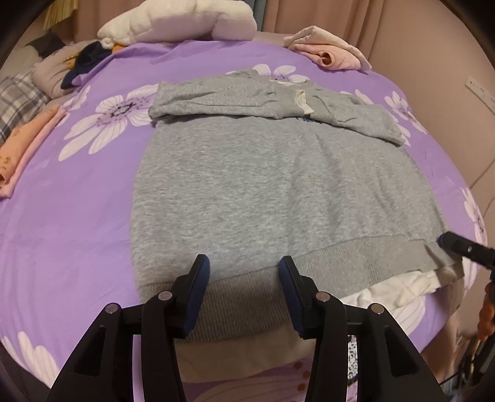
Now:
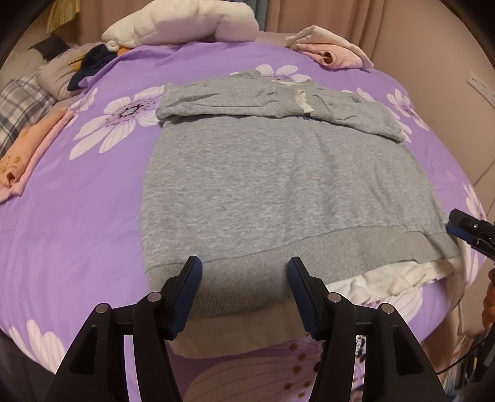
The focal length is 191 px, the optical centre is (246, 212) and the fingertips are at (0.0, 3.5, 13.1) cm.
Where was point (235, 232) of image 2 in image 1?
[233, 246]
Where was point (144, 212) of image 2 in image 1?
[134, 221]
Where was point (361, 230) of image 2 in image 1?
[368, 240]
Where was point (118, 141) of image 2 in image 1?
[108, 141]
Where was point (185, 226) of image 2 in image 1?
[180, 239]
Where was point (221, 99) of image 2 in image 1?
[218, 98]
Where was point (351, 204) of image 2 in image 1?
[357, 213]
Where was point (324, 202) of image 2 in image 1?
[329, 210]
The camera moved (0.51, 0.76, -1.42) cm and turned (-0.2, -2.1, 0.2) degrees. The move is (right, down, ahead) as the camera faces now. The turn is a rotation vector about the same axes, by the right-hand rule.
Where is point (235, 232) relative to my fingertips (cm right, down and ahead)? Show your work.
Same point in image 1: (233, 246)
Lens distortion: too large to triangulate
Estimated depth ≈ 14.5 cm
Right of the camera = (x − centre x) × depth ÷ focal length = (235 − 246) × 14.5 ÷ 191 = -0.8 cm
Down from the camera = (y − centre y) × depth ÷ focal length = (232 − 212) × 14.5 ÷ 191 = 1.5 cm
Offset = (right, down, depth) − fingertips = (-0.8, 1.5, 14.5) − (0.0, 3.5, 13.1) = (-0.8, -2.0, 1.4) cm
Would the fingertips close on that exact spot? no
